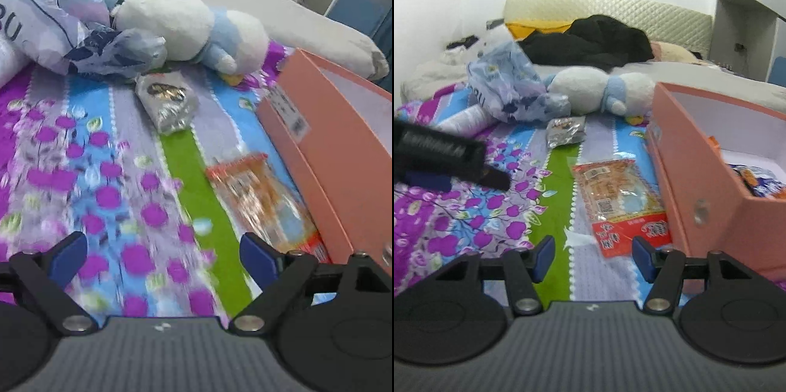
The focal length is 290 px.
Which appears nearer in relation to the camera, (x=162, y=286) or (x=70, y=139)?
(x=162, y=286)

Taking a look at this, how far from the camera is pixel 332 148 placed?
29.4cm

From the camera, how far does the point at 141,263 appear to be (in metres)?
0.205

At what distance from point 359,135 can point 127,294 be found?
25.6 centimetres

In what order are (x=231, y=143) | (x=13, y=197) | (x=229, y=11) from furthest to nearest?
(x=229, y=11)
(x=231, y=143)
(x=13, y=197)

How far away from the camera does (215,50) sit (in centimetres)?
36.8

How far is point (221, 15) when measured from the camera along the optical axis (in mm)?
363

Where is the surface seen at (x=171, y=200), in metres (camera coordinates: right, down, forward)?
(-0.022, 0.004, 0.255)

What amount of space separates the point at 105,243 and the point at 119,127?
13.1 centimetres

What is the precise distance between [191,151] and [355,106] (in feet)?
1.149

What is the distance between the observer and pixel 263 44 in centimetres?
38.6

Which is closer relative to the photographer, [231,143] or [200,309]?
[200,309]

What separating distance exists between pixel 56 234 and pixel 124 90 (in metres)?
0.197

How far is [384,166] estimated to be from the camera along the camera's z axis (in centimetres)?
23.4

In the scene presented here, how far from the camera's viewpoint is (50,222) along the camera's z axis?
0.193 m

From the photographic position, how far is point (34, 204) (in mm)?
195

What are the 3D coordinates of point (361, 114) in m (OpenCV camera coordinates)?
(0.321, -0.147, 0.477)

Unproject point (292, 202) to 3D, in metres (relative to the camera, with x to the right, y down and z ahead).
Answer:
(0.109, 0.008, 0.320)

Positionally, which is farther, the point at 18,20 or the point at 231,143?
the point at 231,143

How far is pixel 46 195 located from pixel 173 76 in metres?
0.221

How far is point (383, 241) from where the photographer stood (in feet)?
0.769

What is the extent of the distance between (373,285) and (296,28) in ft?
2.512

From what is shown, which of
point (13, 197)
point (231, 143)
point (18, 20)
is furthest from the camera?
point (231, 143)
